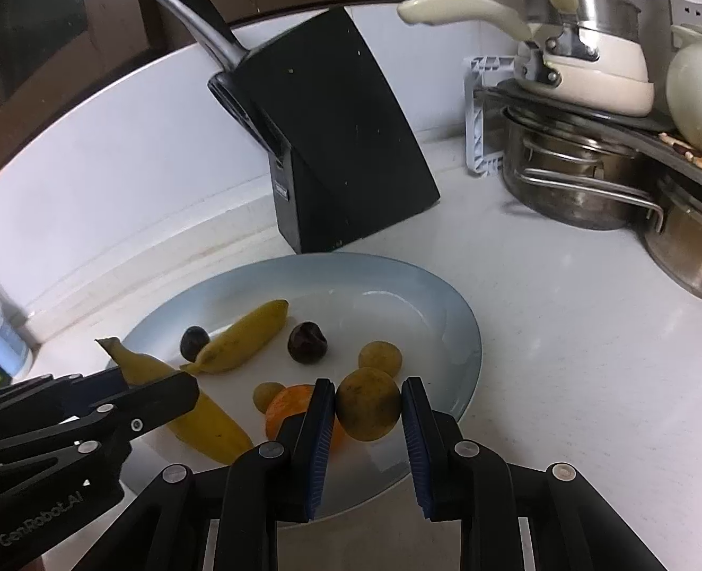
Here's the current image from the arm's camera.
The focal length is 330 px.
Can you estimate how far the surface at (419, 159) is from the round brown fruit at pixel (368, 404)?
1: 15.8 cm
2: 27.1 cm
2
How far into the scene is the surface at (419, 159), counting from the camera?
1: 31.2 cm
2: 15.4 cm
1
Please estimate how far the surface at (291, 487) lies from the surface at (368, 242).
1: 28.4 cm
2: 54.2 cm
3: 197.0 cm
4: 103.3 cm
1
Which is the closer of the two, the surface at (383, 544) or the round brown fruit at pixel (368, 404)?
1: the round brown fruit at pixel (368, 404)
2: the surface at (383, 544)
1
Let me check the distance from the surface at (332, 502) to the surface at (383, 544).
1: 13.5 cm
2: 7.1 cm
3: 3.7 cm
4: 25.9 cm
3
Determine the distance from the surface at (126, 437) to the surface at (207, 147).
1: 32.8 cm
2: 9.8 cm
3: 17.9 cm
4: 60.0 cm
1
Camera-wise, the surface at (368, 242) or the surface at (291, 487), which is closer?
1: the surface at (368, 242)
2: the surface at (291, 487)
2
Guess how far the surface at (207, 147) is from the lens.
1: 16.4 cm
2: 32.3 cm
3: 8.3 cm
2
